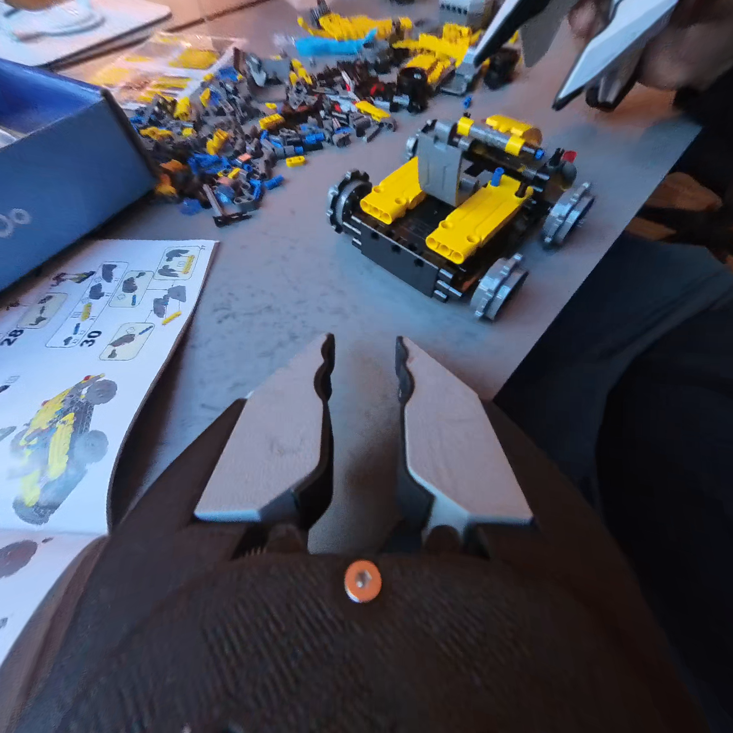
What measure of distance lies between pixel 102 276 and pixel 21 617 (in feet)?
0.602

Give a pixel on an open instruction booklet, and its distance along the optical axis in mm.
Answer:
(99,337), 176 mm

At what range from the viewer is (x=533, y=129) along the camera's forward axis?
184 millimetres

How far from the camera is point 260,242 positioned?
21.7 centimetres

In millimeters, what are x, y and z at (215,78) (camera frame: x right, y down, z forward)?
(-161, -306, 327)

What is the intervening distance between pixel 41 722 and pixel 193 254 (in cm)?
22.3

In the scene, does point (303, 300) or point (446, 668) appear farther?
point (303, 300)

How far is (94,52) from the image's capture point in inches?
14.78

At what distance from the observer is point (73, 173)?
0.623 feet

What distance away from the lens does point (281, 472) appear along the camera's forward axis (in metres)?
0.072

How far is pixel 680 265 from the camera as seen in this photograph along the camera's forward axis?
1.065 ft

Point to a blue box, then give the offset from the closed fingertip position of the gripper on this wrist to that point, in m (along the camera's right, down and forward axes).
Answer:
(59,178), offset (-0.185, -0.098, 0.034)

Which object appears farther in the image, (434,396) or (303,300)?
(303,300)

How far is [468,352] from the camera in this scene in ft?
0.569

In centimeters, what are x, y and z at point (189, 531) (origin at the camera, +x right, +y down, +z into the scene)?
(-3.5, 3.2, 6.0)

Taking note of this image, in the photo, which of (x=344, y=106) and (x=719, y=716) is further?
(x=344, y=106)

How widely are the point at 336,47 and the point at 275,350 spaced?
15.88 inches

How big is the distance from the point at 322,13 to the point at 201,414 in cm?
51.4

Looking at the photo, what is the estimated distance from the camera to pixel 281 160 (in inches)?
10.42
